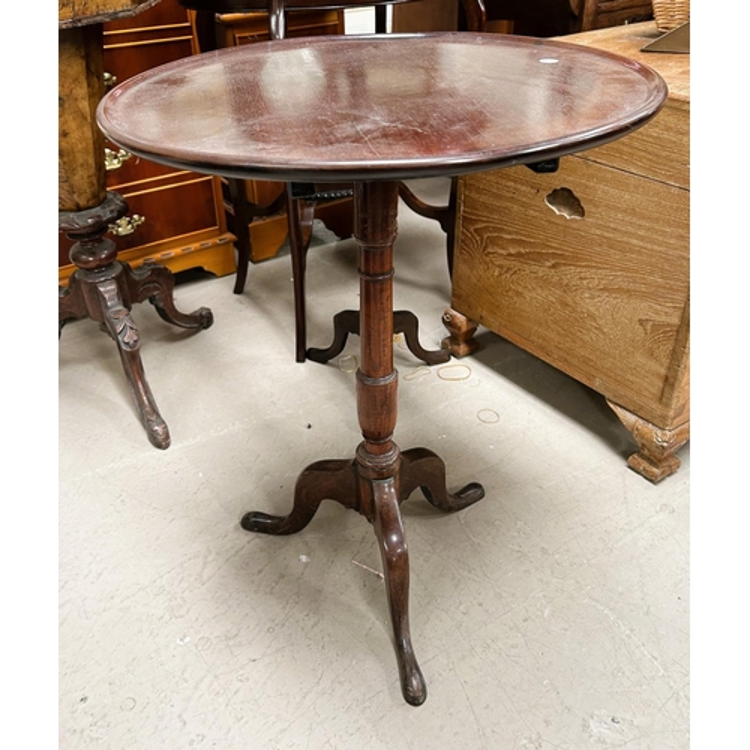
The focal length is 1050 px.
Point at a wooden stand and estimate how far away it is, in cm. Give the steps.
Position in the image: (377, 447)
Edge pixels: (372, 182), (413, 704)
Size in the image = √((413 - 372)² + (704 - 182)²) = 524 px
Real size ≈ 67.9 cm
Distance = focal length × real size / size in the image = 1050 × 67.9 / 524 = 136.1 cm
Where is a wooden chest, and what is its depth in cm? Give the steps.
Position in the image: (593, 261)
Edge pixels: (588, 32), (633, 468)
Size in the image = √((633 - 588)² + (468 - 32)²) = 438 px
Real size ≈ 67.2 cm
Distance = focal length × real size / size in the image = 1050 × 67.2 / 438 = 161.1 cm
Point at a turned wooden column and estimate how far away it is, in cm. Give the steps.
Position in the image: (375, 320)
Edge pixels: (375, 182), (387, 473)
Size in the image = √((387 - 375)² + (473 - 182)²) = 291 px
Real size ≈ 35.8 cm
Distance = focal length × real size / size in the image = 1050 × 35.8 / 291 = 129.2 cm
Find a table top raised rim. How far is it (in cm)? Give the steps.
Position in the image: (327, 158)
Edge pixels: (98, 122), (665, 99)
Size in the image = √((665 - 98)² + (122 - 99)²) = 567 px
Real size ≈ 55.9 cm
Distance = focal length × real size / size in the image = 1050 × 55.9 / 567 = 103.5 cm
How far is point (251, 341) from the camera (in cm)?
202.5
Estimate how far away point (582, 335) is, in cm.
166.7
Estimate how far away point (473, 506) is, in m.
1.580
